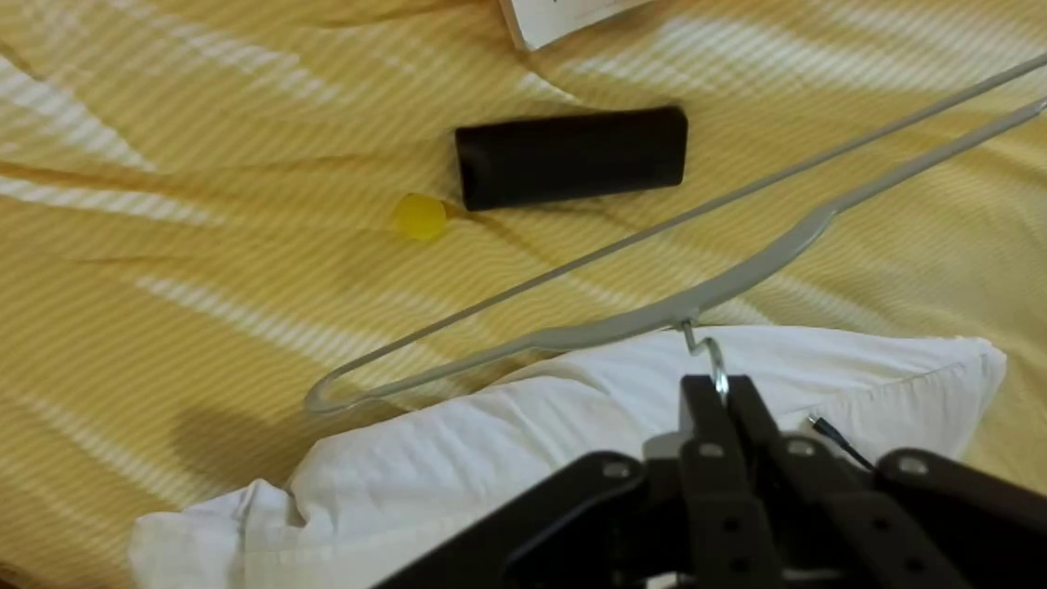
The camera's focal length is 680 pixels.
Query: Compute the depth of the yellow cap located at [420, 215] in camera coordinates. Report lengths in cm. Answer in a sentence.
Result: Looking through the camera, the yellow cap located at [420, 215] is about 46.1 centimetres away.
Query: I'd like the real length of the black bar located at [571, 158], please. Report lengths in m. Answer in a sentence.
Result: The span of the black bar located at [571, 158] along its longest direction is 0.156 metres.
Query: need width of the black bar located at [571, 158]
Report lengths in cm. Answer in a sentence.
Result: Side to side, the width of the black bar located at [571, 158] is about 5.9 centimetres.
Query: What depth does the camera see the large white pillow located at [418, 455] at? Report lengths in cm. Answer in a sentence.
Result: Measured from the camera, the large white pillow located at [418, 455] is 45.4 centimetres away.
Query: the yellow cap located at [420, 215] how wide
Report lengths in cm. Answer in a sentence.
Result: To grasp the yellow cap located at [420, 215], the gripper must open about 3.4 centimetres.
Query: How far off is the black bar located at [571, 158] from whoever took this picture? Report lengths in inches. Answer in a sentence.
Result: The distance between the lens and the black bar located at [571, 158] is 17.9 inches.
